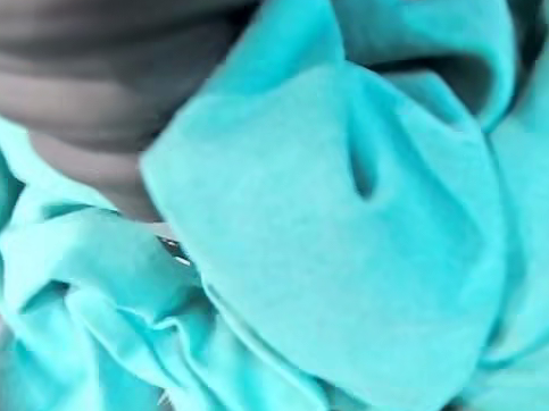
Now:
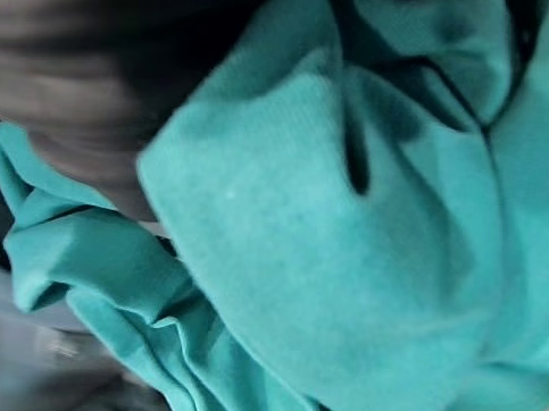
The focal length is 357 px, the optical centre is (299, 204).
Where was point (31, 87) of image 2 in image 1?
moved
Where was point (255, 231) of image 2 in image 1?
moved
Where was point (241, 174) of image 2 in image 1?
moved
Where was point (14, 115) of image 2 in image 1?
on the gripper
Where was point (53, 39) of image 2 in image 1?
on the gripper
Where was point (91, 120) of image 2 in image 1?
on the gripper
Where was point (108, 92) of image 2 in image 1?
on the gripper
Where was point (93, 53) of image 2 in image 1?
on the gripper
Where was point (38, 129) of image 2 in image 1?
on the gripper
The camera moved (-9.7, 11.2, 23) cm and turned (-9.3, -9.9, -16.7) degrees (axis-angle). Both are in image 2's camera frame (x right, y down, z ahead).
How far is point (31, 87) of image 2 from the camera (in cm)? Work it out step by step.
Same point in image 1: it moved, so can't triangulate
Depth by eye ≈ 5.7 cm
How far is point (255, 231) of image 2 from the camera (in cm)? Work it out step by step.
Same point in image 1: it moved, so can't triangulate
Depth by eye ≈ 5.6 cm
